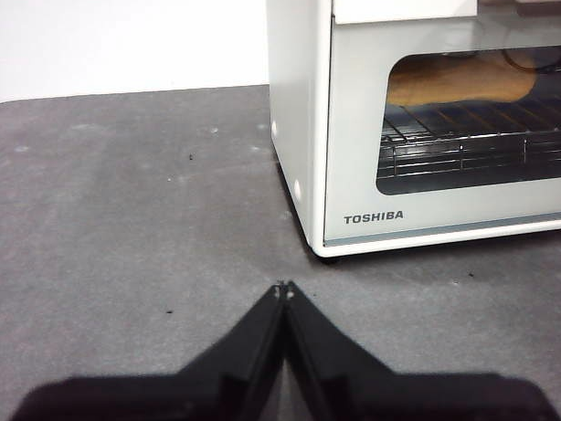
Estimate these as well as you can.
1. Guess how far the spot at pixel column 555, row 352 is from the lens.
24.2 cm
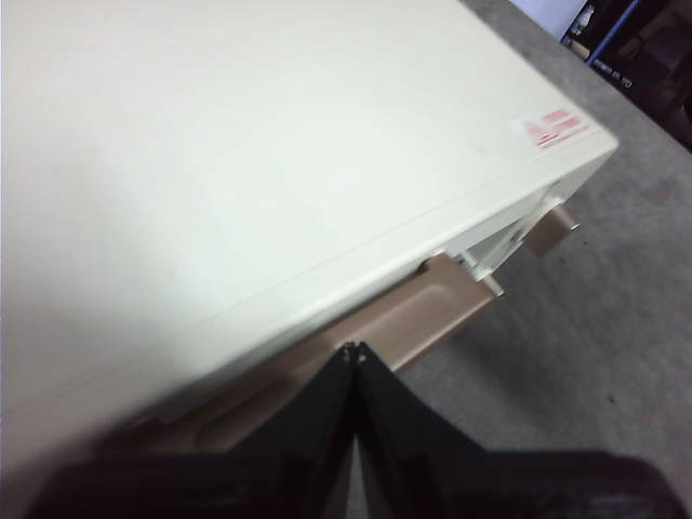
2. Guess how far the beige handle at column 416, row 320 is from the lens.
16.6 cm
